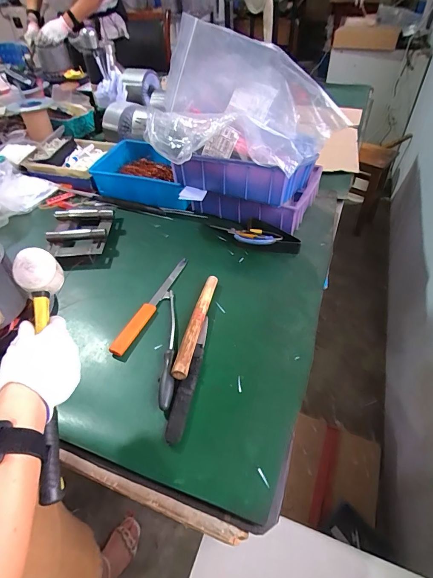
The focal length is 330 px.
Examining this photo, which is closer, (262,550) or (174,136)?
(262,550)

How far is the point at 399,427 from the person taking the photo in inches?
42.27

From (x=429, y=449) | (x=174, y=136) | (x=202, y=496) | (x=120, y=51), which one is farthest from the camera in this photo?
(x=120, y=51)

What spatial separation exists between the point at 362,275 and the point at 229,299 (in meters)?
1.526

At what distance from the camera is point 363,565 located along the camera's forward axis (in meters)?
0.507

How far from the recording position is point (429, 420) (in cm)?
92.3

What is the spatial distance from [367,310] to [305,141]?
1274 mm

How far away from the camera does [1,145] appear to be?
4.040 ft

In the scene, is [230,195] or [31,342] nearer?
[31,342]

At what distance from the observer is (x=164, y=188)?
2.892ft

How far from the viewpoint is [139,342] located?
1.986 ft

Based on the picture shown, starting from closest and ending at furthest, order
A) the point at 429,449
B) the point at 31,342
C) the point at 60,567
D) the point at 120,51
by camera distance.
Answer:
the point at 31,342, the point at 60,567, the point at 429,449, the point at 120,51

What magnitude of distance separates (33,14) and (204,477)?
2741 mm

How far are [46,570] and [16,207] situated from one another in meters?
0.855

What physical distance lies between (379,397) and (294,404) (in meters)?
1.053

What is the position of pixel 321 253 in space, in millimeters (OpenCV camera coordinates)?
(244, -83, 778)

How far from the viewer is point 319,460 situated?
1.040 m

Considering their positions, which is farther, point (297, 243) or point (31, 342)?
point (297, 243)

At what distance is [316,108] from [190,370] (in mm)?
647

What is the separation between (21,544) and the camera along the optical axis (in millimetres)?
255

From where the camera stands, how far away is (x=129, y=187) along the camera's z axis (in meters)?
0.927

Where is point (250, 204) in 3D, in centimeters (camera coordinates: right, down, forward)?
(8.0, -19.9, 79.0)

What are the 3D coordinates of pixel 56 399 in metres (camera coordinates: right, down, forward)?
(-0.176, 0.121, 0.368)
